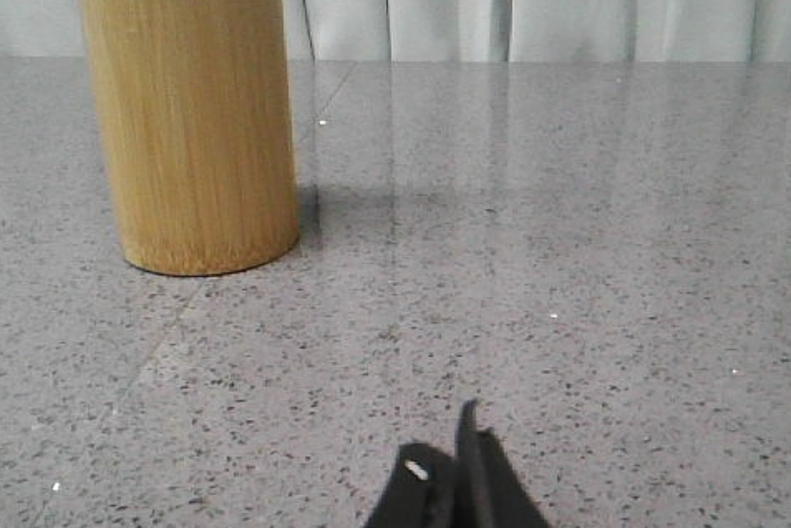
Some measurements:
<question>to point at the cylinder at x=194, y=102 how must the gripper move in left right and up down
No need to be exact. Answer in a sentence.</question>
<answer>Aiming the tool tip at the cylinder at x=194, y=102 without moving forward requires 10 cm to the left and 2 cm up.</answer>
